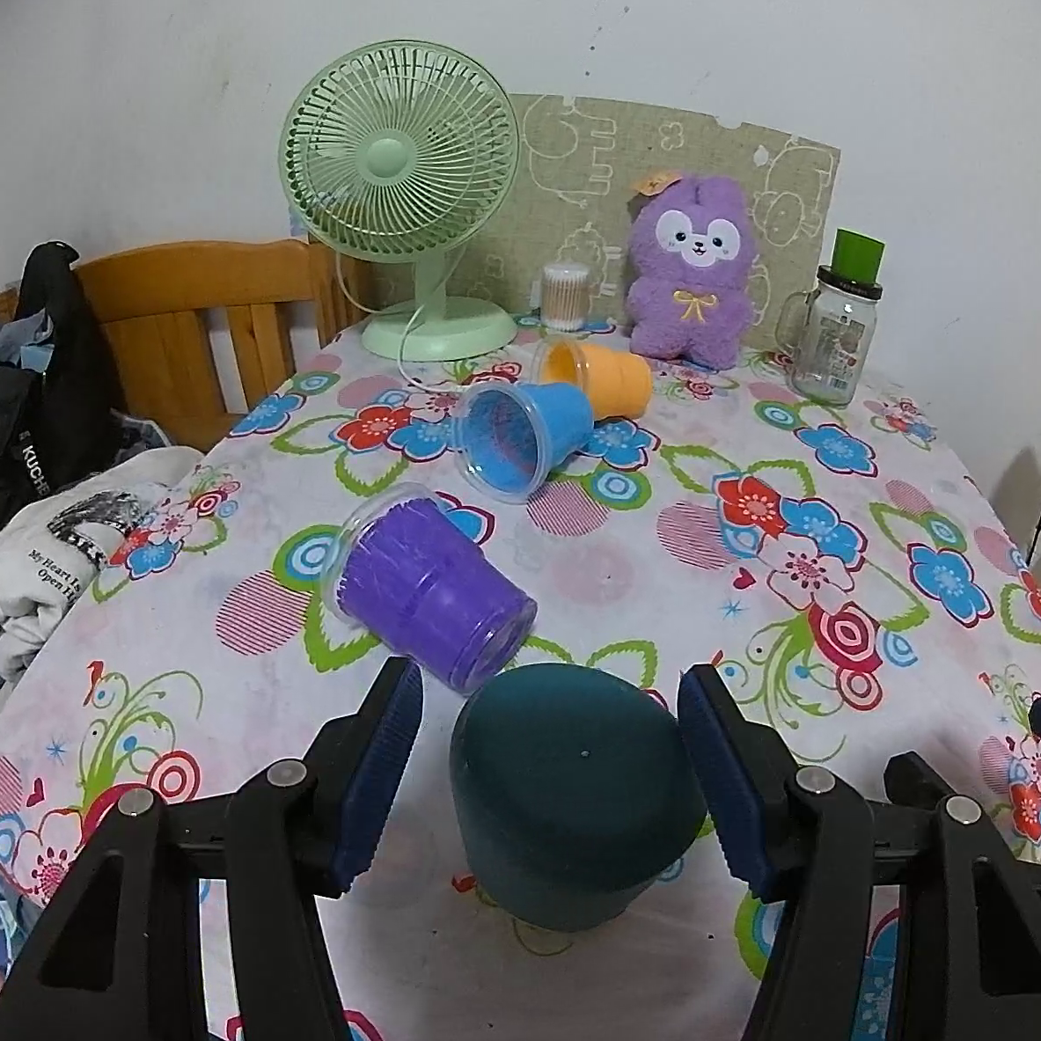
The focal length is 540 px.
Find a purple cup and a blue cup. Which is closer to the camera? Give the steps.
Purple cup: pixel (406, 575), depth ≈ 22.1 cm
Blue cup: pixel (503, 441), depth ≈ 37.2 cm
Compare the depths: 22.1 < 37.2
Answer: purple cup
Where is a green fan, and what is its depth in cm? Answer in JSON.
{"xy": [400, 142], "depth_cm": 34.9}
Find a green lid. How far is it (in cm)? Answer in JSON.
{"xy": [855, 253], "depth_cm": 42.1}
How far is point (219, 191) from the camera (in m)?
0.557
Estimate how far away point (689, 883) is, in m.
0.178
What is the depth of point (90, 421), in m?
0.655
